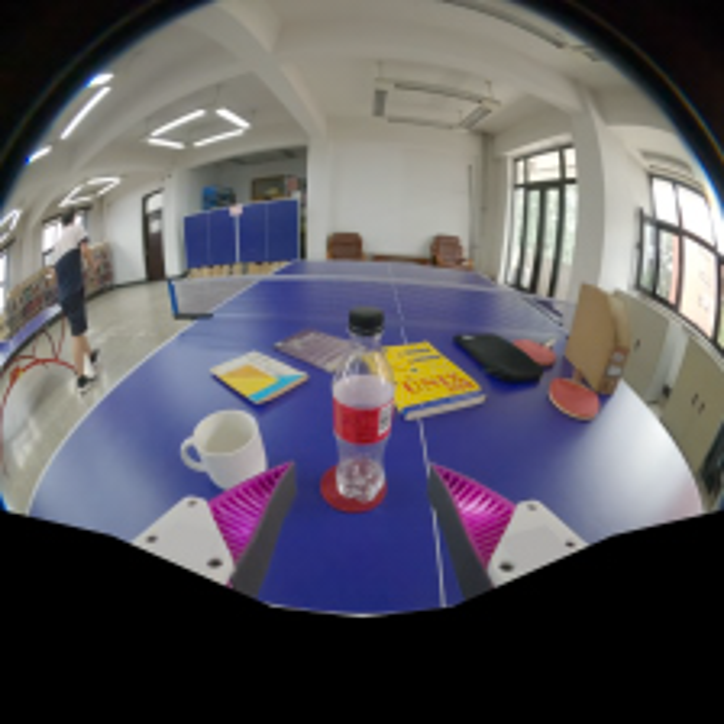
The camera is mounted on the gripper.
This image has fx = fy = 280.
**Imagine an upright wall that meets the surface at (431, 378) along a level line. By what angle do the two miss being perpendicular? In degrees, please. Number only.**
2

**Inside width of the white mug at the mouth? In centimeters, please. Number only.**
7.8

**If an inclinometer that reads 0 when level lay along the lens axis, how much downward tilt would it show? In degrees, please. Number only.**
28

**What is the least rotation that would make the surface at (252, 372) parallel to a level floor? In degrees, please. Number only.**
1

